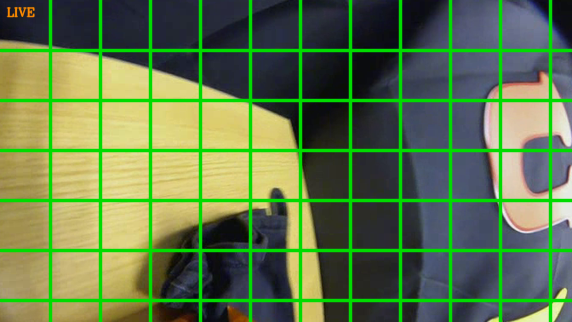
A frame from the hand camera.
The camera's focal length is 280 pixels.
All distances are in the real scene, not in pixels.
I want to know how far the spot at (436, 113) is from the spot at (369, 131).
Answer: 117 mm or so.
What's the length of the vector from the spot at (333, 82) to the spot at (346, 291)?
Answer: It comes to 398 mm.
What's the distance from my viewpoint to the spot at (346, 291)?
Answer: That's 423 mm.
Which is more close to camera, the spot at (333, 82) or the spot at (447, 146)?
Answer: That would be the spot at (447, 146).
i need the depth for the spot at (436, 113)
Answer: Depth: 372 mm.
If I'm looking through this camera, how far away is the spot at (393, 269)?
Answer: It's 393 mm away.
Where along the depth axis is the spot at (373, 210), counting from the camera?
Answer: 410 mm.
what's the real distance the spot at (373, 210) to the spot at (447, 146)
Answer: Just about 168 mm.
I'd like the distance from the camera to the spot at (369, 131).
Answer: It's 410 mm away.
